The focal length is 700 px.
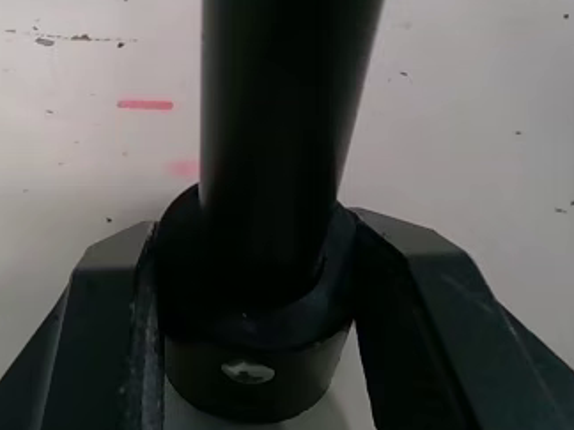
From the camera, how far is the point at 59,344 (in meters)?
0.066

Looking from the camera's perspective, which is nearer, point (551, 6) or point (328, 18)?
point (328, 18)

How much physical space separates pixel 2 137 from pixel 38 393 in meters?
0.075

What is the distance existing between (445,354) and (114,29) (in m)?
0.107

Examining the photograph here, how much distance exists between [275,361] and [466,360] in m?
0.024

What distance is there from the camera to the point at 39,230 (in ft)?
0.373

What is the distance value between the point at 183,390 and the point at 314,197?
1.50 inches

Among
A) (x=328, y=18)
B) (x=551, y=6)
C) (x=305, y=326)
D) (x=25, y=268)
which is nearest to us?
(x=328, y=18)

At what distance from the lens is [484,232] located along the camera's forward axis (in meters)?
0.125

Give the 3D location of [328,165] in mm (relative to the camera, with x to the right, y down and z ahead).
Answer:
(4, -5, 73)

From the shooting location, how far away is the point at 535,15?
0.545 ft

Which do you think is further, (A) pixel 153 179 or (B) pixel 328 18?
(A) pixel 153 179

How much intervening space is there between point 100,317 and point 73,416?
1.1cm

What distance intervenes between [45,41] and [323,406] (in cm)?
9.2

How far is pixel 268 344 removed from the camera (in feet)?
0.271

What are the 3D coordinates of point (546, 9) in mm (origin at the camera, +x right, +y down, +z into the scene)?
(59, -47, 168)

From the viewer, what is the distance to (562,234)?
0.417 ft

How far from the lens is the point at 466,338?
0.069 meters

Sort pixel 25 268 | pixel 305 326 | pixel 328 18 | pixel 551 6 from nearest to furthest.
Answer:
1. pixel 328 18
2. pixel 305 326
3. pixel 25 268
4. pixel 551 6

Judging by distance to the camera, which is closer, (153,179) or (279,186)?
(279,186)

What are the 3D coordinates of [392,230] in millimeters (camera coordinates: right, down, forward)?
(12, 2, 88)

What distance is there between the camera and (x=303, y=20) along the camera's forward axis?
0.197 ft

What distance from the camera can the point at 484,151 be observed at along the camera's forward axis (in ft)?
0.450
